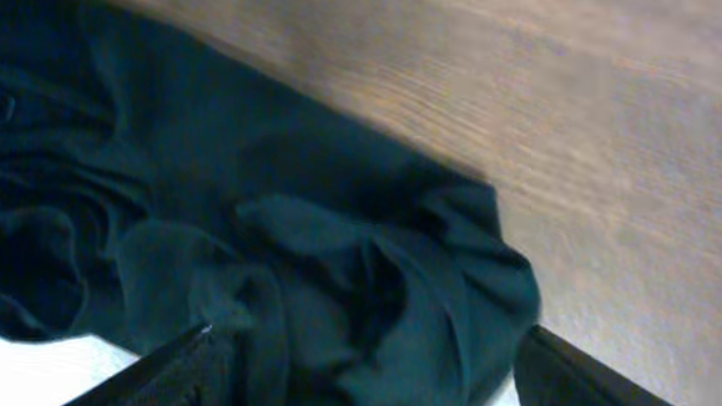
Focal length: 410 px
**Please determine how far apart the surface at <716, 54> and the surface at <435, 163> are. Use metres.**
0.180

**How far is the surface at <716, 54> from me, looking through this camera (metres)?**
0.234

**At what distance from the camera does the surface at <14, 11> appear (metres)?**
0.246

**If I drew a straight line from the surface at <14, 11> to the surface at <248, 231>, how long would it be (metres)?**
0.203

